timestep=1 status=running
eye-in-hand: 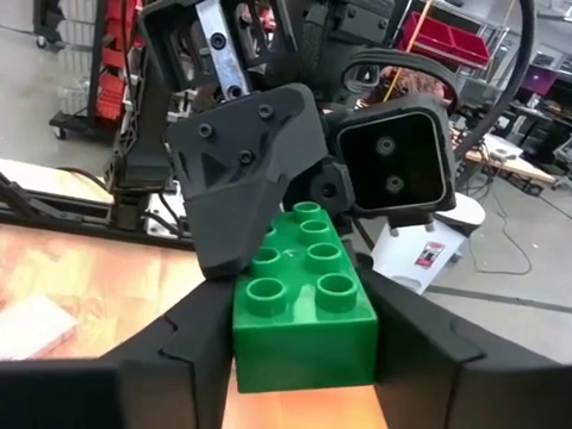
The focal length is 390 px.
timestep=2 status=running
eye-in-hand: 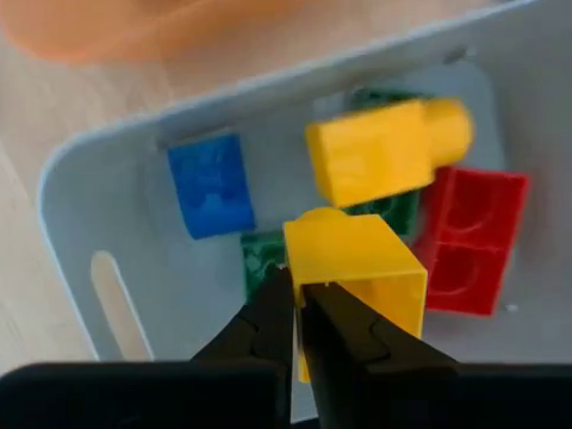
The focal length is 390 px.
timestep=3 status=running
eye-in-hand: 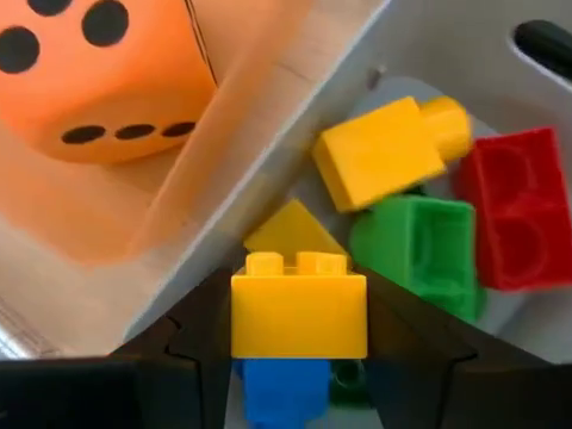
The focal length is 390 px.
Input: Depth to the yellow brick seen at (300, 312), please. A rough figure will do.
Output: 0.1 meters.
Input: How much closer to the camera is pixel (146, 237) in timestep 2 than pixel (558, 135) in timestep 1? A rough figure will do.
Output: 5.0 meters.
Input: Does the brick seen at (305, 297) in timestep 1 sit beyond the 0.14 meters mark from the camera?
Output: No.
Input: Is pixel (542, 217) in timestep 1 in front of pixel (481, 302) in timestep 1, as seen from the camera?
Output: No.
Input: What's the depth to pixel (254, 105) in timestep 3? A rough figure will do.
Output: 0.2 meters.
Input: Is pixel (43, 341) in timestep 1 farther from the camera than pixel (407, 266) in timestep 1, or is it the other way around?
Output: Pixel (407, 266) in timestep 1.
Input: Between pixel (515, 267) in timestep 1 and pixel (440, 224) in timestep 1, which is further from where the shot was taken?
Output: Pixel (515, 267) in timestep 1.
